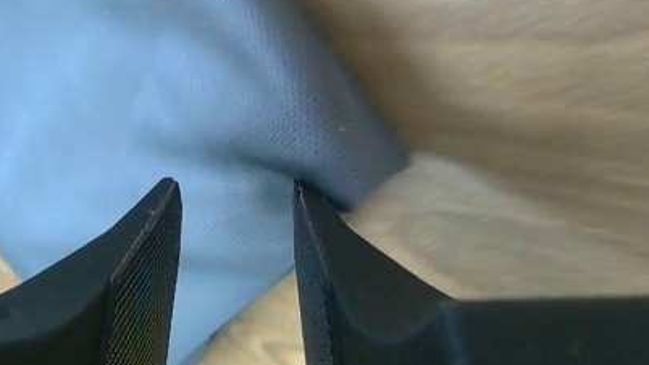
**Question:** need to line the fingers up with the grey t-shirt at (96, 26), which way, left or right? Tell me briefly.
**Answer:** Compared with the jaws, the grey t-shirt at (96, 26) is off to the left.

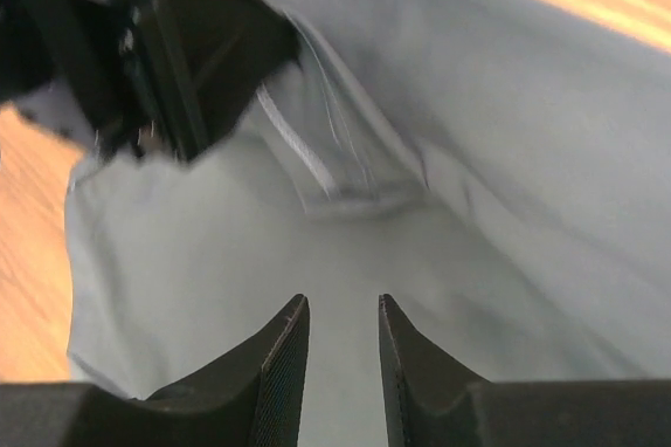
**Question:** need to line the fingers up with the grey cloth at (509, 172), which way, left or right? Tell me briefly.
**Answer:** Compared with the jaws, the grey cloth at (509, 172) is off to the right.

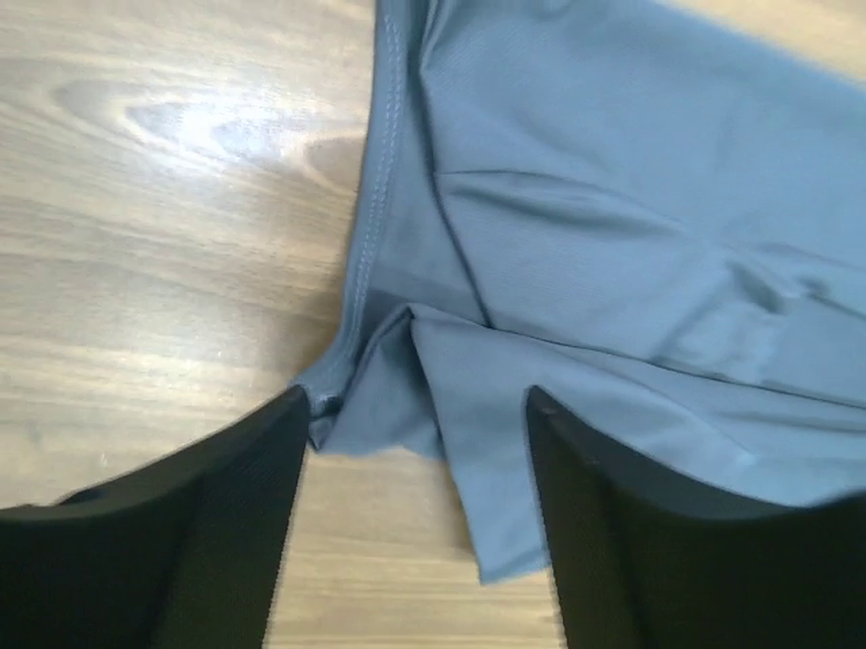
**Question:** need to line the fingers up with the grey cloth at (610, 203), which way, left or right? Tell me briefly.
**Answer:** Compared with the jaws, the grey cloth at (610, 203) is off to the right.

